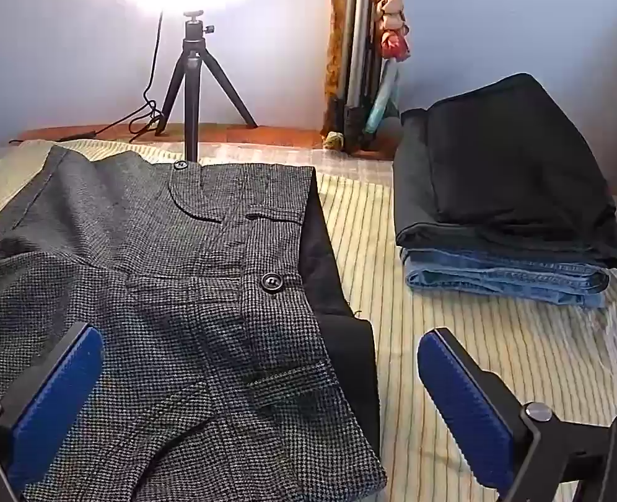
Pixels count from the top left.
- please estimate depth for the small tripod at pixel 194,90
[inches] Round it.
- I'd estimate 17 in.
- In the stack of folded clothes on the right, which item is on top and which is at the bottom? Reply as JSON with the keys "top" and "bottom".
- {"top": "black folded garment", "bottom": "light blue denim garment"}
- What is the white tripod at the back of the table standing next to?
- The tripod is black, not white, and it stands near a black cable.
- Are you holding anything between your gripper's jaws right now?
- No, my blue-padded jaws are open with nothing gripped between them.
